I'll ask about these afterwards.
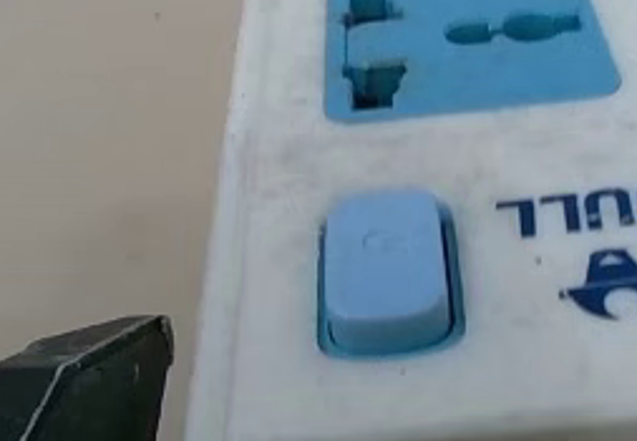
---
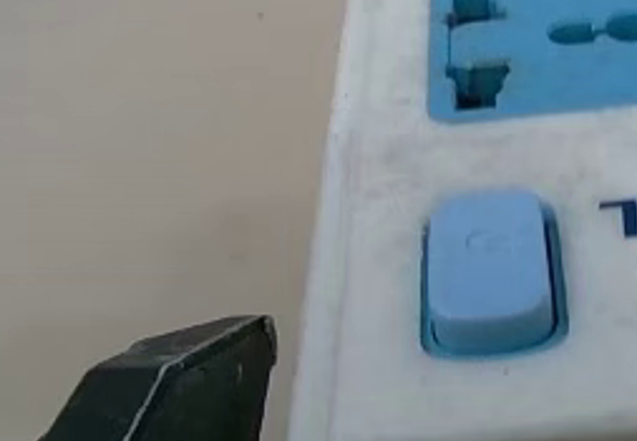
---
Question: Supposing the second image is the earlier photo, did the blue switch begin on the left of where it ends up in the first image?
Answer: No

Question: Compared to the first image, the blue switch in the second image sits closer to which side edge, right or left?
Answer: Right

